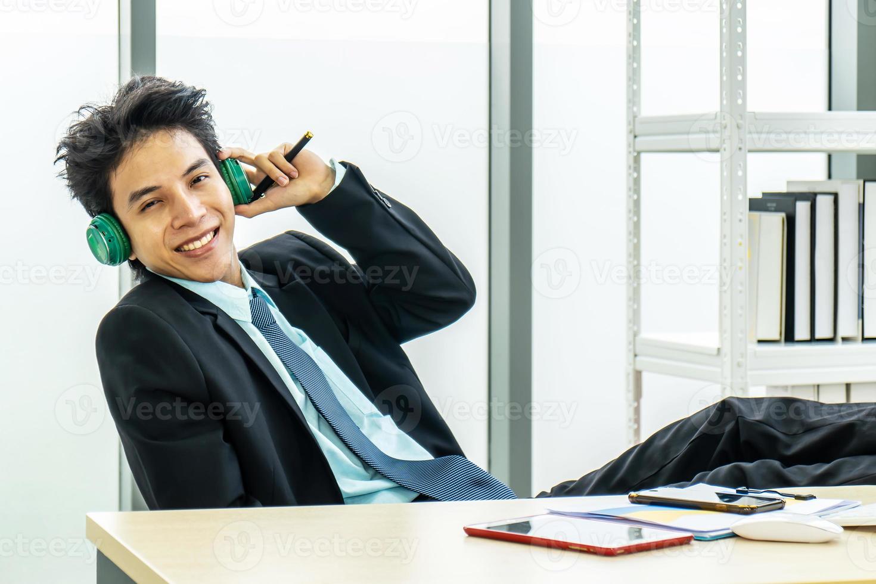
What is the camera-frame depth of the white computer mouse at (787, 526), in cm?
303.2
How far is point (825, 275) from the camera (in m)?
4.21
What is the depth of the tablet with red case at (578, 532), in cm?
304.6
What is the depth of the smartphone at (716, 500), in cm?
315.4
